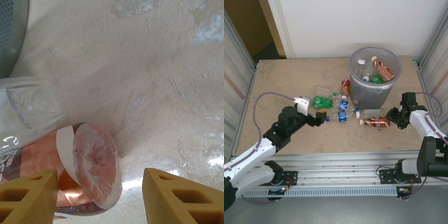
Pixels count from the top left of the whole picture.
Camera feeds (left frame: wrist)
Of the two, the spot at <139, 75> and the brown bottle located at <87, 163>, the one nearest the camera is the brown bottle located at <87, 163>.
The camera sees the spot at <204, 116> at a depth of 128 mm.
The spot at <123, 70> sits 135 mm from the camera.
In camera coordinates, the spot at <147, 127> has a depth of 139 mm.
